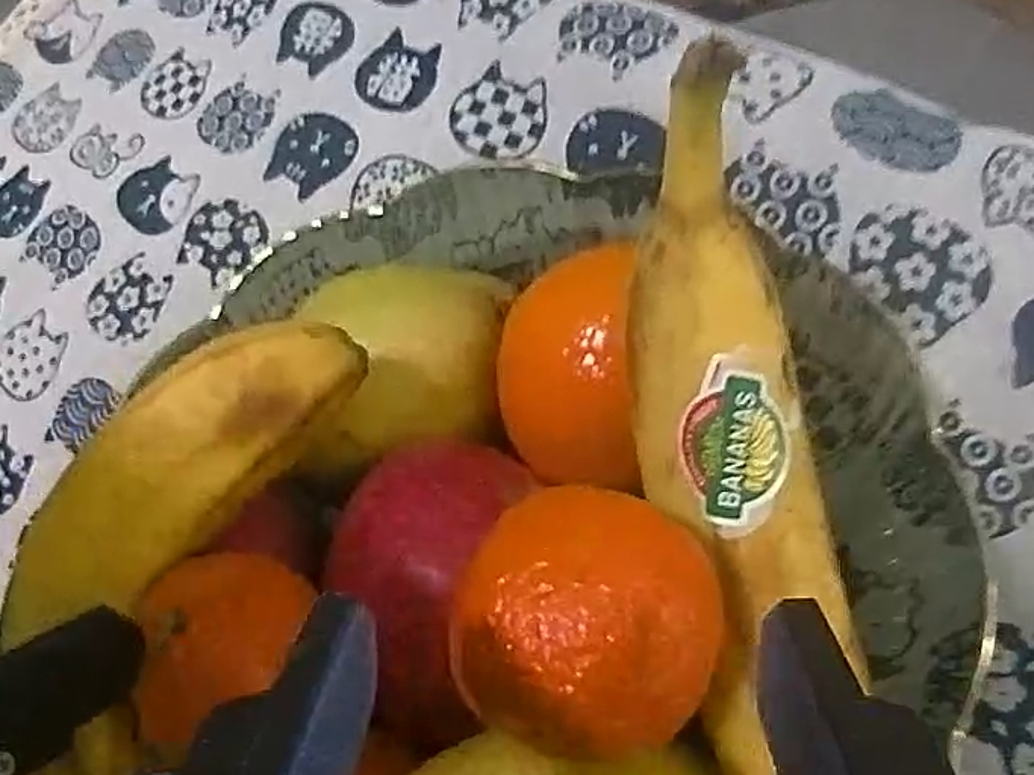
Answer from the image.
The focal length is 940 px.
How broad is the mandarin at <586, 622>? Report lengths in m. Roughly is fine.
About 0.05 metres across.

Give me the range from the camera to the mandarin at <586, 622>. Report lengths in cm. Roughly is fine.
14 centimetres.

